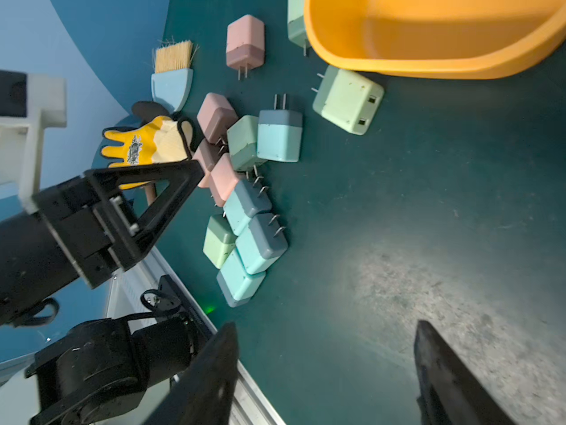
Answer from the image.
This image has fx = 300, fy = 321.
In a top-bottom mirrored copy of this photo, which side shows the orange-yellow plastic tub located at 447,60, left or right?
A) right B) left
-> A
Which direction, left or right, would a camera pan that heads toward the orange-yellow plastic tub located at 447,60?
A) left B) right
-> B
